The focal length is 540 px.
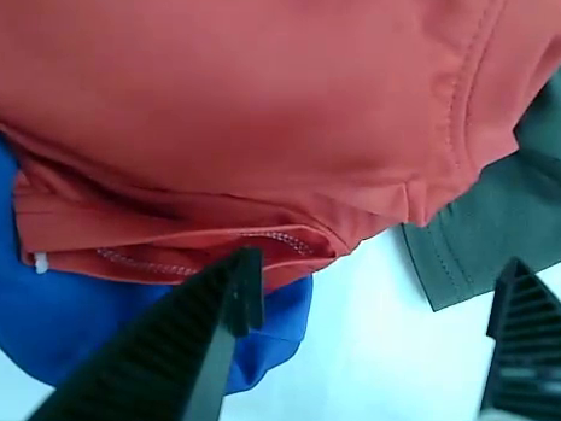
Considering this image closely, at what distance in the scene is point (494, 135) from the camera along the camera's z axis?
166 mm

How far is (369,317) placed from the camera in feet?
0.795

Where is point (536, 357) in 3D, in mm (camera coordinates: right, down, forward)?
(43, 24, 92)

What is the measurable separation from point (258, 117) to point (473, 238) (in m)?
0.120

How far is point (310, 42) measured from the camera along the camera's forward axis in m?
0.136

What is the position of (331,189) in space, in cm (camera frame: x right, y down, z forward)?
(1.6, -0.6, 17.1)

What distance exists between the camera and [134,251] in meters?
0.181

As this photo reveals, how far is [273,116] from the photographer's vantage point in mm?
145

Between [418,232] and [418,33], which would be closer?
[418,33]

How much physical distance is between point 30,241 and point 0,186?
0.058 ft

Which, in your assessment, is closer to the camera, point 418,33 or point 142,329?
point 142,329

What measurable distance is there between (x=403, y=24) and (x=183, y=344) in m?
0.095

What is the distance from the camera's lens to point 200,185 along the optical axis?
159 mm

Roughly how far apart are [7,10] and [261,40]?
5.9 cm

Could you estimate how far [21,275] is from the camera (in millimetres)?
167

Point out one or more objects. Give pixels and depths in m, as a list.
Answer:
- red shirt (205, 57): 0.134 m

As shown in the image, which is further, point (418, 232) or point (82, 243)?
point (418, 232)

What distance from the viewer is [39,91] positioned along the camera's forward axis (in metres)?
0.133
